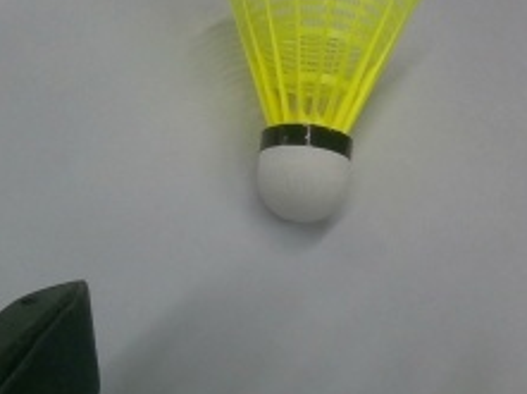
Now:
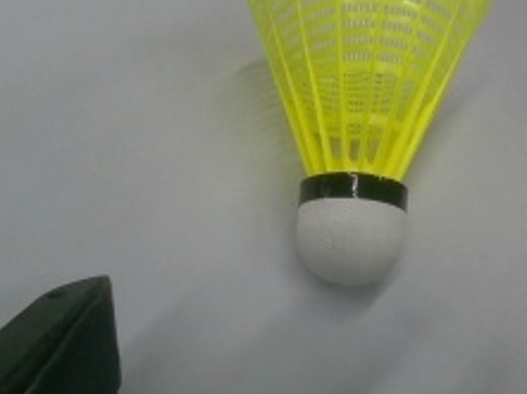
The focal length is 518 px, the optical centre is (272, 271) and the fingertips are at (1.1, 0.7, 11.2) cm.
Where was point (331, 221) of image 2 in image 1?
[287, 166]
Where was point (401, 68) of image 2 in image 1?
[350, 35]
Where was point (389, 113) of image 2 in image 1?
[339, 74]
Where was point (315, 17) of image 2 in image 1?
out of view
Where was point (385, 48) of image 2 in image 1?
[336, 17]
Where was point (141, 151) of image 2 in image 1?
[120, 99]
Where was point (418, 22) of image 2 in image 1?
out of view
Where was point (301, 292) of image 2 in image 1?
[259, 228]
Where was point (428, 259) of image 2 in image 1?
[371, 204]
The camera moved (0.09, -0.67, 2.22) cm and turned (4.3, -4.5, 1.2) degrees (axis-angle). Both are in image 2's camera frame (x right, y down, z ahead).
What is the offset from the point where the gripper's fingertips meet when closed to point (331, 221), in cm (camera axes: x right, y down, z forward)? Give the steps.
In image 1: (287, 166)
Lens distortion: small
Without the rotation = (287, 166) rotated by (-4.3, 4.5, -1.2) degrees = (326, 205)
Shift in y = 205 - 221 = -16 px
Pixels from centre = 205 - 271 = -66 px
Depth = (focal length * move down - pixels from centre * move ahead) / shift = (518 * (-0.67) - (-66) * 2.22) / (-16) = (-347.06 - (-146.52)) / (-16) = -200.54 / (-16) = 12.5 cm
Right of the camera = (x - centre x) * depth / focal length = (331 - 272) * 12.5 / 518 = 1.4 cm
Down from the camera = (y - centre y) * depth / focal length = (221 - 271) * 12.5 / 518 = -1.2 cm
From the fingertips = (right, down, depth) - fingertips = (1.4, -1.2, 12.5) - (1.1, 0.7, 11.2) = (0.3, -1.9, 1.3) cm
Between the fingers? no
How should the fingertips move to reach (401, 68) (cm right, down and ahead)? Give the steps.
In image 1: (350, 35)
Lens distortion: small
Without the rotation = (350, 35) rotated by (-4.3, 4.5, -1.2) degrees = (385, 76)
Shift in x = 385 - 401 = -16 px
Pixels from centre = 385 - 272 = 113 px
Depth = (focal length * move right - pixels from centre * move ahead) / shift = (518 * 0.09 - 113 * 2.22) / (-16) = (46.62 - 250.86) / (-16) = -204.24 / (-16) = 12.8 cm
Right of the camera = (x - centre x) * depth / focal length = (401 - 272) * 12.8 / 518 = 3.2 cm
Down from the camera = (y - centre y) * depth / focal length = (68 - 271) * 12.8 / 518 = -5.0 cm
From the fingertips = (right, down, depth) - fingertips = (3.2, -5.0, 12.8) - (1.1, 0.7, 11.2) = (2.1, -5.7, 1.6) cm
Between the fingers? no
